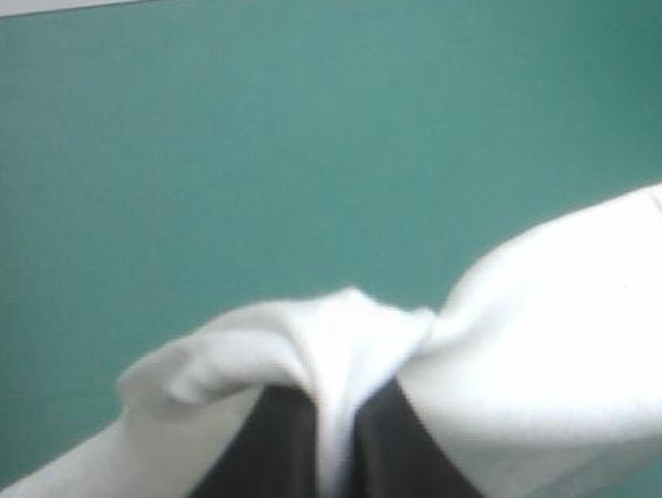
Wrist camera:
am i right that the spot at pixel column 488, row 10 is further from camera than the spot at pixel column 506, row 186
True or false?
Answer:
True.
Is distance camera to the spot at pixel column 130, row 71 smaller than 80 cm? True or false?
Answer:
True.
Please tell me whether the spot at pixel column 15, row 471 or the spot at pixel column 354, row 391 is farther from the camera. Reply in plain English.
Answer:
the spot at pixel column 15, row 471
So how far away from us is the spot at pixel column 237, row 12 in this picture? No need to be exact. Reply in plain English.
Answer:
Maybe 68 cm.
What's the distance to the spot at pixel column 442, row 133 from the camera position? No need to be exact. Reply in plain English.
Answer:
Approximately 66 cm.
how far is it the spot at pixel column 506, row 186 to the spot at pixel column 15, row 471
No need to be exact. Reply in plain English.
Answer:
I'd say 41 cm.
